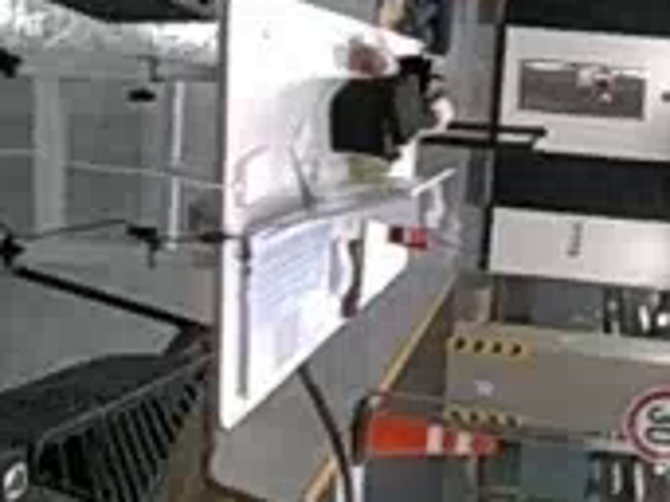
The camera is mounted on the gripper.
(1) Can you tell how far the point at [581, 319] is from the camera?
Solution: ~8.79 meters
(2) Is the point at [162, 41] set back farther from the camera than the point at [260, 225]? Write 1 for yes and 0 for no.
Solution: 1
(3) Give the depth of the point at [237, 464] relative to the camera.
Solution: ~3.62 meters
